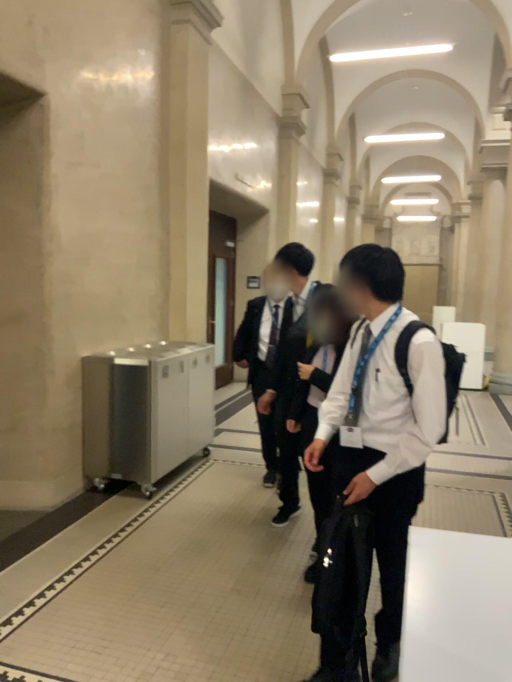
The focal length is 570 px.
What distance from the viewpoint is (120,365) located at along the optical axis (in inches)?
159

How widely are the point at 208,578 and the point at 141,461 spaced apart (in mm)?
1268

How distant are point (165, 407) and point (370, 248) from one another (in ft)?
8.45

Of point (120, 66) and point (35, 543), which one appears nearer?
point (35, 543)

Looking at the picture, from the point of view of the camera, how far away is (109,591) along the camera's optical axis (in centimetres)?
285

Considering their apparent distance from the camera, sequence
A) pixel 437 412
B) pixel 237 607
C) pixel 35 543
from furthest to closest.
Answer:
pixel 35 543, pixel 237 607, pixel 437 412

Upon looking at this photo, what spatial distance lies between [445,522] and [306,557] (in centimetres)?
115

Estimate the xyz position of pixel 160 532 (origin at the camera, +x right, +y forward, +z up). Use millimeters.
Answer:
(-583, 3520, -1225)

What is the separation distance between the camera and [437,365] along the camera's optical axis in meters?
1.99

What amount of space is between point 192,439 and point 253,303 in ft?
4.45

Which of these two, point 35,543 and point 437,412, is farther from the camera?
point 35,543

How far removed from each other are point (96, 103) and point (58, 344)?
1795 mm

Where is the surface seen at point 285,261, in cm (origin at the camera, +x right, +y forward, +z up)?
(18, 339, 43)

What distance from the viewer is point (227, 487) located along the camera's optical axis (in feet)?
14.1

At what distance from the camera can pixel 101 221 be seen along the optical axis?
439cm

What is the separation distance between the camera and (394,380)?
6.80ft

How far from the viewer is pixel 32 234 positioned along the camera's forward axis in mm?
3730

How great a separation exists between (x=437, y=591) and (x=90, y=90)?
4.12 m

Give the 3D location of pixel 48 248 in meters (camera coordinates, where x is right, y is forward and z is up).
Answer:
(-1.37, 3.80, 0.57)

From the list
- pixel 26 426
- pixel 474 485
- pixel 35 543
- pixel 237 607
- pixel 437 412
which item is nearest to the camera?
pixel 437 412

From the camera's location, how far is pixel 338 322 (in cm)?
260

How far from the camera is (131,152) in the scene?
189 inches

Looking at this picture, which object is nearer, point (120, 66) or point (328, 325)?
point (328, 325)
